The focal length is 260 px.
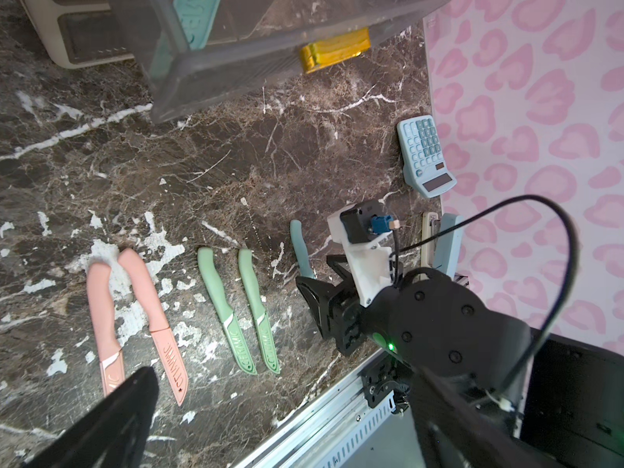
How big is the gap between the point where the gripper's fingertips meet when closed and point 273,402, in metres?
0.32

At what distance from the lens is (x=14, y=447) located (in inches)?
7.60

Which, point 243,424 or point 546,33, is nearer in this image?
point 243,424

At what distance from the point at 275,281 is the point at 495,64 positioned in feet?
2.04

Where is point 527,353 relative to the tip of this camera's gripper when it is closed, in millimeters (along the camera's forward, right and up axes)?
(87, 145, -20)

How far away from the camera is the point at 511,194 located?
629mm

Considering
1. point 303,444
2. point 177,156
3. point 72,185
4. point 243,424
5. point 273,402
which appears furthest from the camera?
point 303,444

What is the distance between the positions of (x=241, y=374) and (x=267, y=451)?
119 millimetres

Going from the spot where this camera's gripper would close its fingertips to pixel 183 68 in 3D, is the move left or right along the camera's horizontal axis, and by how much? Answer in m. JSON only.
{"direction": "left", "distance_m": 0.028}

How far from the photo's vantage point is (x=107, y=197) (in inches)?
9.08

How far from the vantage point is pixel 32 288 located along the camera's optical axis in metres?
0.20

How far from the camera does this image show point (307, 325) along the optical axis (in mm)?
394

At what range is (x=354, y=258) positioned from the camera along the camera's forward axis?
0.25 meters

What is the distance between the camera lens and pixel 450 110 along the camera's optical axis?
2.187ft

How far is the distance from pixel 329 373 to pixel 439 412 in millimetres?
378

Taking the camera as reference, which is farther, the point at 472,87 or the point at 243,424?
the point at 472,87

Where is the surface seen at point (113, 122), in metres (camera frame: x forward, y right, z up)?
(0.232, -0.193, 0.101)

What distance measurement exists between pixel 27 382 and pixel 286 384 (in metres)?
0.28

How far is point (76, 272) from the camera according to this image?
0.711ft

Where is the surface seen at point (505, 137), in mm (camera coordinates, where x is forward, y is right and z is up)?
(609, 406, 192)

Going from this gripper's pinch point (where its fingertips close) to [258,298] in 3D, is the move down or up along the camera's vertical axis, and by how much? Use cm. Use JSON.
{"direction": "down", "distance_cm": 2.8}

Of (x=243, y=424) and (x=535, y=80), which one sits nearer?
(x=243, y=424)

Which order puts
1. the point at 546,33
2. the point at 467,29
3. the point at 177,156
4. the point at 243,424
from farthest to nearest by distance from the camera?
the point at 467,29 > the point at 546,33 > the point at 243,424 > the point at 177,156

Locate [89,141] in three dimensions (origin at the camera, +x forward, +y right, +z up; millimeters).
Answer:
(220, -207, 81)

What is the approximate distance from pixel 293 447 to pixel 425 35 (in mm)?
741

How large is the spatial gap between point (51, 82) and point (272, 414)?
1.402 ft

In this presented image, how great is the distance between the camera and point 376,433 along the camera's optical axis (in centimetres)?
50.2
